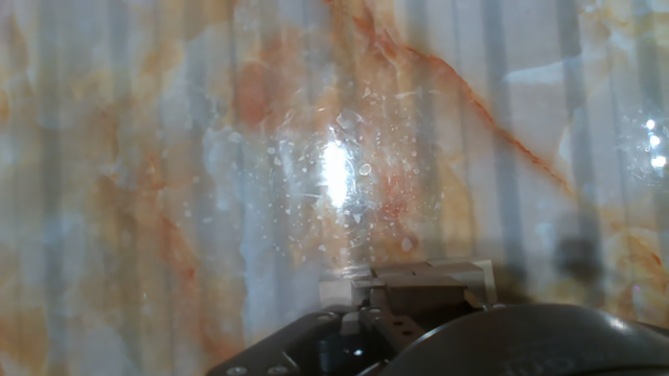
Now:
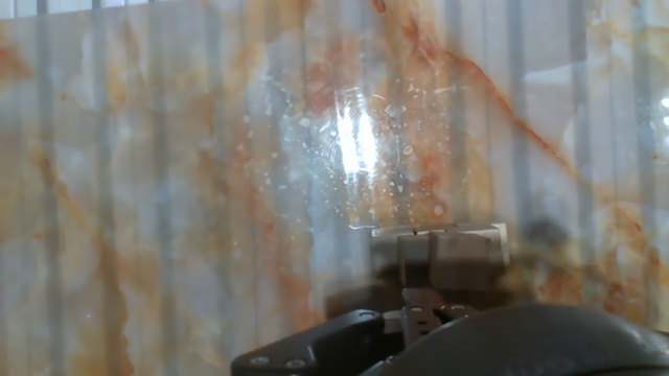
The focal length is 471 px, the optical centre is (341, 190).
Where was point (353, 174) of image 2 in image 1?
[298, 202]
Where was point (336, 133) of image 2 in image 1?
[274, 150]
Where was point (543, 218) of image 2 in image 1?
[537, 251]
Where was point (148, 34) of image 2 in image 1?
[39, 34]
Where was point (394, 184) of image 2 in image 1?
[349, 213]
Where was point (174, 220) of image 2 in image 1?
[66, 267]
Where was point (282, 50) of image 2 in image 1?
[206, 49]
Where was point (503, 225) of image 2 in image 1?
[488, 262]
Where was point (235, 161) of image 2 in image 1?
[146, 188]
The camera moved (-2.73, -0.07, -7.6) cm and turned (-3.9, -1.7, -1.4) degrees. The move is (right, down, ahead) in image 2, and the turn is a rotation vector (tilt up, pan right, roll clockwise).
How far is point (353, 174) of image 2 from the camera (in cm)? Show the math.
In image 1: (298, 202)
Lens distortion: small
Corrected for the turn = (298, 202) rotated by (3.9, 1.7, 1.4) degrees = (312, 169)
Disparity in x = 312 - 353 = -41 px
Pixels from centre = 312 - 341 = -29 px
Depth = (focal length * move right - pixels from centre * move ahead) / disparity = (471 * (-2.73) - (-29) * (-7.6)) / (-41) = (-1285.83 - 220.4) / (-41) = -1506.23 / (-41) = 36.7 cm
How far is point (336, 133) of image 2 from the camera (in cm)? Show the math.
In image 1: (274, 150)
Lens distortion: small
Corrected for the turn = (274, 150) rotated by (3.9, 1.7, 1.4) degrees = (289, 116)
Disparity in x = 289 - 336 = -47 px
Pixels from centre = 289 - 341 = -52 px
Depth = (focal length * move right - pixels from centre * move ahead) / disparity = (471 * (-2.73) - (-52) * (-7.6)) / (-47) = (-1285.83 - 395.2) / (-47) = -1681.03 / (-47) = 35.8 cm
